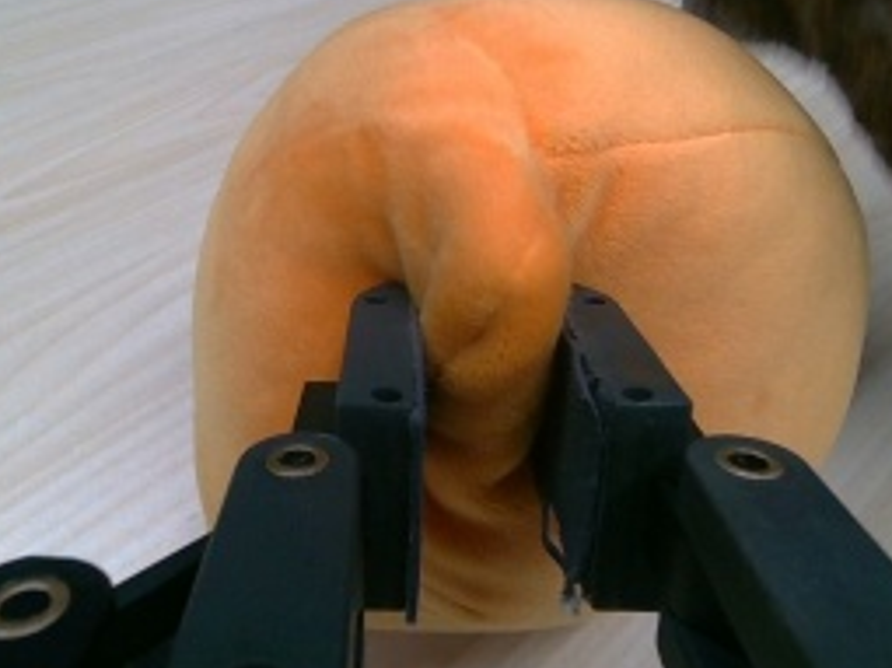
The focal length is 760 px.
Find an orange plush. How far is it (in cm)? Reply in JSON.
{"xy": [529, 141], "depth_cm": 9.4}
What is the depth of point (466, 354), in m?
0.09
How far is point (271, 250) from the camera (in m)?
0.10
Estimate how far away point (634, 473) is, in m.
0.07
